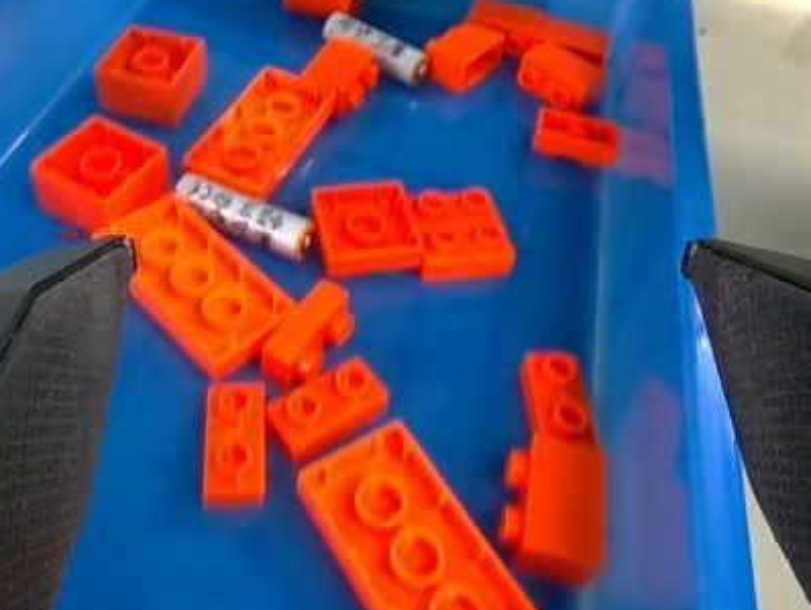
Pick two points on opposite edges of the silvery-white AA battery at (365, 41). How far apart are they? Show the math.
Physical size ≈ 4.6 cm
Endpoints: (326, 20), (424, 73)
Size in pixels = √((424 − 326)² + (73 − 20)²) = 111 px
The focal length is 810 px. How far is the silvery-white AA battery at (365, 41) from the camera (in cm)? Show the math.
Distance from the camera = focal length × physical size ÷ size in pixels = 810 × 4.6 ÷ 111 = 33.6 cm
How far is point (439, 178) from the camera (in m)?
0.278
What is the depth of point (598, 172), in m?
0.283
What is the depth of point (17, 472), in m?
0.068
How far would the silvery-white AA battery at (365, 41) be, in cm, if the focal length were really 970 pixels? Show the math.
Distance from the camera = focal length × physical size ÷ size in pixels = 970 × 4.6 ÷ 111 = 40.2 cm
